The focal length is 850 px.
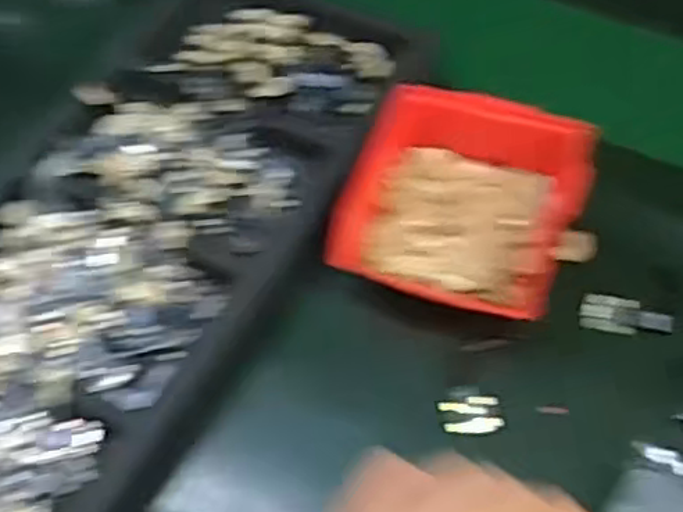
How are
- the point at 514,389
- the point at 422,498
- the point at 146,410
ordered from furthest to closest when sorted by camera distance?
the point at 514,389, the point at 146,410, the point at 422,498

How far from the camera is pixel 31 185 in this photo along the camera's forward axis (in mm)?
579

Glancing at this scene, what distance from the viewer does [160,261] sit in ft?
1.79

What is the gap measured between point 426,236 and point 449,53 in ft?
2.22

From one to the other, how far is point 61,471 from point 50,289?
12.3cm

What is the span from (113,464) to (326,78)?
318 mm

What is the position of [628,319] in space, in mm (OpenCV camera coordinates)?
(172, 39, 522)

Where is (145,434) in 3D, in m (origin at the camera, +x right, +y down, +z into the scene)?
(-0.114, 0.103, 0.481)

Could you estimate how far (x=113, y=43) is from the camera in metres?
0.69

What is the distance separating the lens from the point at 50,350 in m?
0.51

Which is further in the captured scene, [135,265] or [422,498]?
[135,265]

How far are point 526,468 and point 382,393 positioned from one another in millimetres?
100

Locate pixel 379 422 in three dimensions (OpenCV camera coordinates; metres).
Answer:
(0.024, 0.108, 0.549)

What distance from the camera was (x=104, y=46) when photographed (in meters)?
0.69

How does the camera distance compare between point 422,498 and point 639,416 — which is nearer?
point 422,498

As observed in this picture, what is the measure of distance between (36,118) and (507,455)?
0.41 m

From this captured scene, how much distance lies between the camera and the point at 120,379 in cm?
50.3

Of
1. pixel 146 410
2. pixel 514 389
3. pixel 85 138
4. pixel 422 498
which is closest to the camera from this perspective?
pixel 422 498

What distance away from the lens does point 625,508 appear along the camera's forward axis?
43.4 centimetres

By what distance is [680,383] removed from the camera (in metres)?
0.51

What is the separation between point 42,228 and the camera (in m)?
0.56
